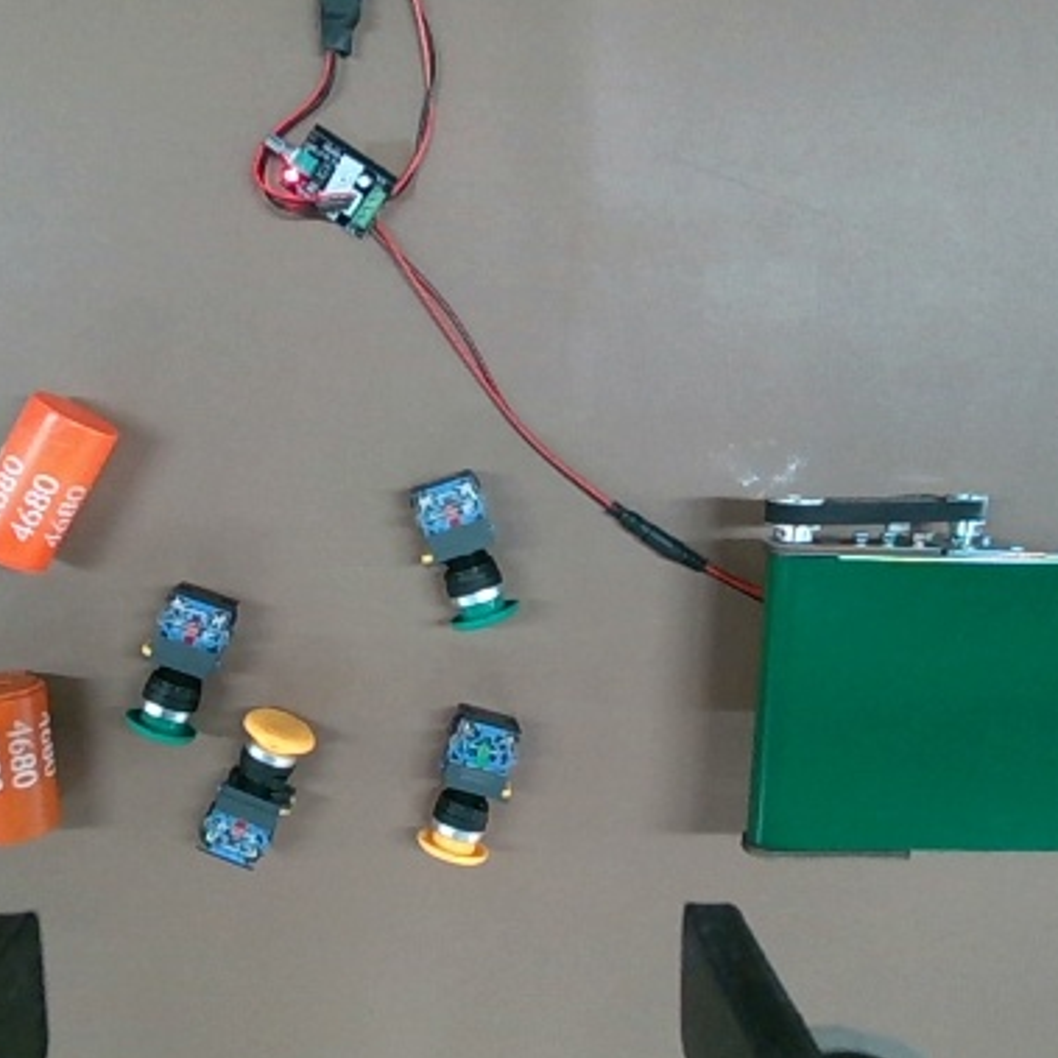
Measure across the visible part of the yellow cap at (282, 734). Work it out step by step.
True size ≈ 3.8 cm
Edge pixels: (248, 712), (309, 752)
Size in the image = sqrt((309 - 248)^2 + (752 - 712)^2) = 73 px
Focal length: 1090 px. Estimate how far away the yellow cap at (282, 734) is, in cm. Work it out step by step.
Depth = focal length * true size / size in the image = 1090 * 3.8 / 73 = 56.7 cm
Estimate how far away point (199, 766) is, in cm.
59.1
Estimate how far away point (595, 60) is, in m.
0.54
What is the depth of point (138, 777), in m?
0.59
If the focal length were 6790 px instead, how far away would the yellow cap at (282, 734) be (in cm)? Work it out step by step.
Depth = focal length * true size / size in the image = 6790 * 3.8 / 73 = 353.5 cm
